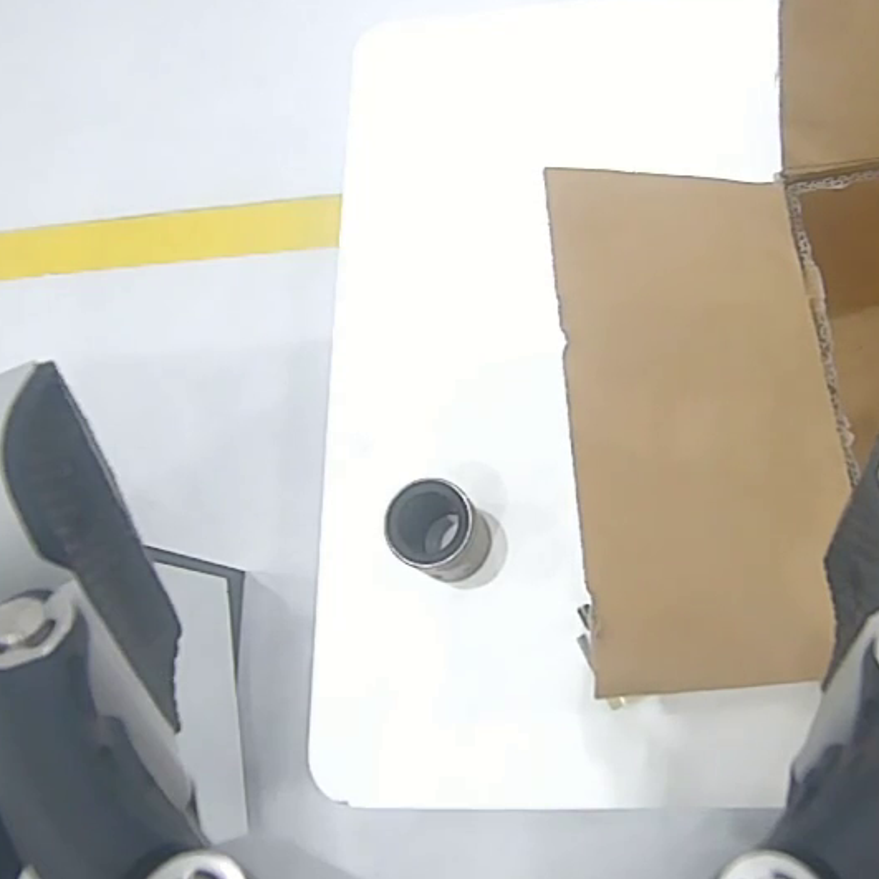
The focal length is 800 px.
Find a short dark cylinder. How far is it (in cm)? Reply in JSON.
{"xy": [437, 530], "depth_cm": 44.8}
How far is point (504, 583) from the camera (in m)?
0.50
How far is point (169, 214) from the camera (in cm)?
135.8
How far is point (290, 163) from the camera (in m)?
1.38
